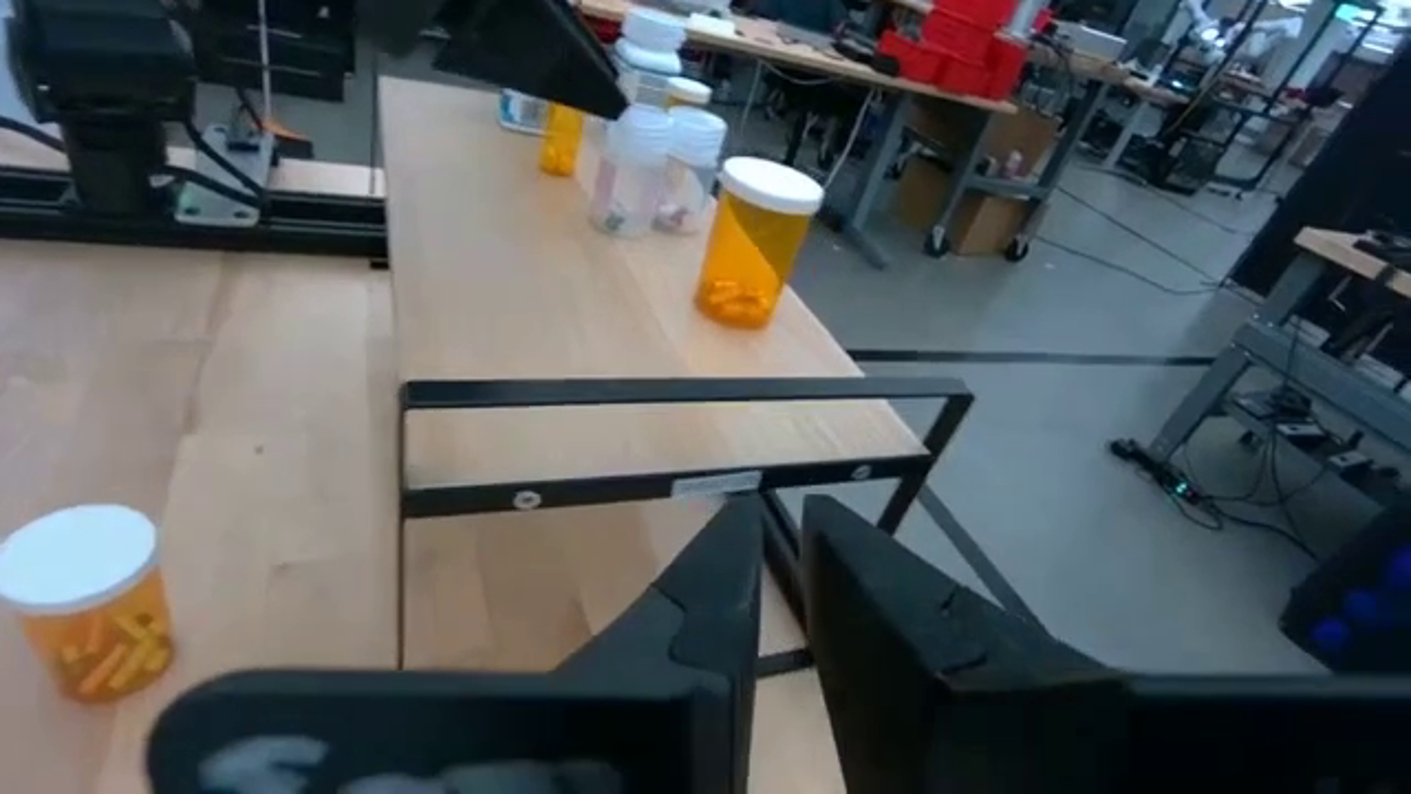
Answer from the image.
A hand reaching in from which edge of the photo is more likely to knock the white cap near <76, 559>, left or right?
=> left
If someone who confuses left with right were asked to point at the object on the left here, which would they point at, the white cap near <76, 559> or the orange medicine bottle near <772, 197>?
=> the orange medicine bottle
